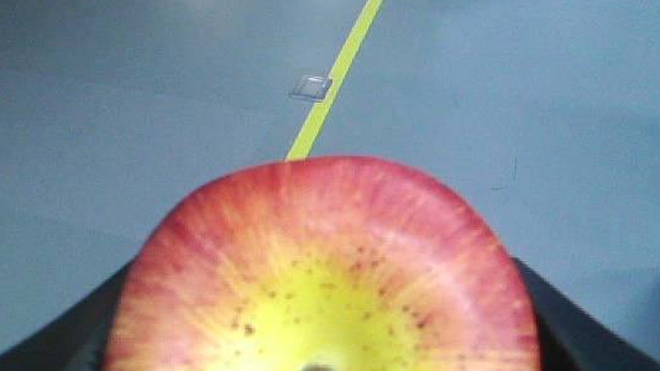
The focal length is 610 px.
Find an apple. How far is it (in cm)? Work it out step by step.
Position in the image: (323, 308)
Edges: (118, 309), (532, 309)
Size in pixels = 532 - 118 = 414 px
Actual size: about 6.1 cm
Distance = focal length * actual size / size in pixels = 610 * 6.1 / 414 = 9.0 cm
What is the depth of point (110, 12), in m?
2.368
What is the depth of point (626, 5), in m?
2.173
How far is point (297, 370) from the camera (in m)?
0.087
